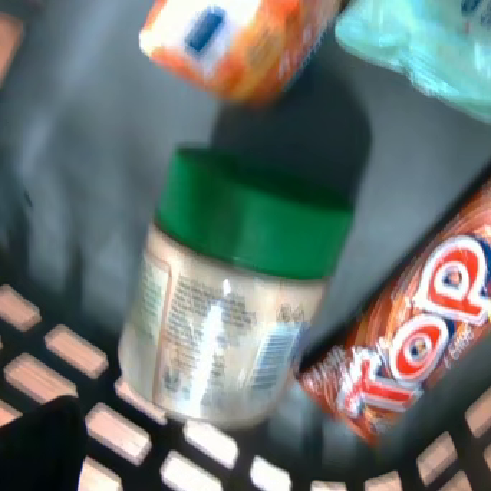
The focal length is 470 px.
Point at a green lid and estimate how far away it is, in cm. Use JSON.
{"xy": [251, 217], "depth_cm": 13.4}
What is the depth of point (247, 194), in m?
0.132
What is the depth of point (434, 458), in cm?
19.7
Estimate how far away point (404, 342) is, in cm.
19.0
